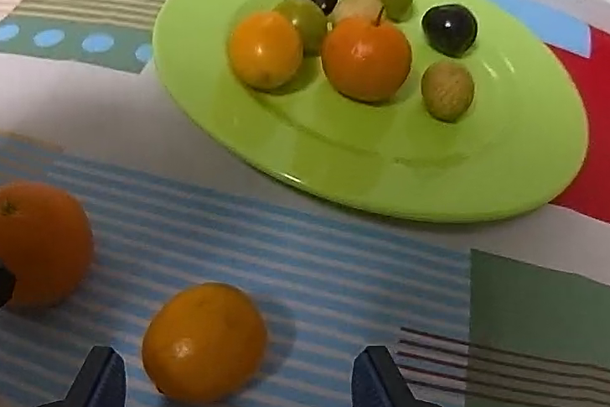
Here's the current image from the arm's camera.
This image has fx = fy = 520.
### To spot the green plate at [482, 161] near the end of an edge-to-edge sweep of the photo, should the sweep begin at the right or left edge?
Left

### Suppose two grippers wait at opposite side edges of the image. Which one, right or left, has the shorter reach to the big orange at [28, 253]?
Left

